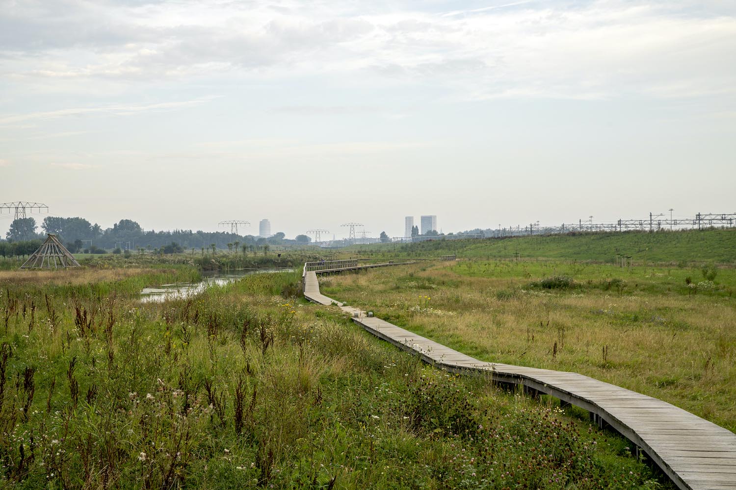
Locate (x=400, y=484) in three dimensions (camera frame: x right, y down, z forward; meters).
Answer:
(0.30, 2.23, 4.95)

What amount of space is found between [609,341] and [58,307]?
1314 centimetres

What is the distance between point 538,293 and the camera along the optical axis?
77.1ft

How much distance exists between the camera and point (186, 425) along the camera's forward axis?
4.70m

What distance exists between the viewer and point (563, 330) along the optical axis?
45.4 feet

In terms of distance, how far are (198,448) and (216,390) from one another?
982mm

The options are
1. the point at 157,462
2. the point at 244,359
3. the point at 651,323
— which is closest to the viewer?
the point at 157,462

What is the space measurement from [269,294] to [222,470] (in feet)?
63.7

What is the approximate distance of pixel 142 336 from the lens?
838cm

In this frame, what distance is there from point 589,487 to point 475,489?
111cm

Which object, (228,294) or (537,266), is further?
(537,266)

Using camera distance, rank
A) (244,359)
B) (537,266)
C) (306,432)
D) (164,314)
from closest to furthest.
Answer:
(306,432), (244,359), (164,314), (537,266)

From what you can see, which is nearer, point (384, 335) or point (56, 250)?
point (384, 335)

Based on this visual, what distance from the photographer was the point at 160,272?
35.2 metres

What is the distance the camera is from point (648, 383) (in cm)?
934

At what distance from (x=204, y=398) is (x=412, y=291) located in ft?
65.0

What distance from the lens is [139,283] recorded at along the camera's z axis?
27.8 meters

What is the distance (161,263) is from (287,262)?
15.5 m

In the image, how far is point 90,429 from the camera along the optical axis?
5.00 m

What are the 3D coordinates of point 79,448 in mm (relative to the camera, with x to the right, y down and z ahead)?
(-2494, 1764, 4617)

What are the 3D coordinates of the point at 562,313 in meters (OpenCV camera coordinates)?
(6.28, 2.21, 17.23)

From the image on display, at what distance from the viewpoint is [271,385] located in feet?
20.5

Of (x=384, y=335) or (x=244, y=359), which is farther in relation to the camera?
(x=384, y=335)
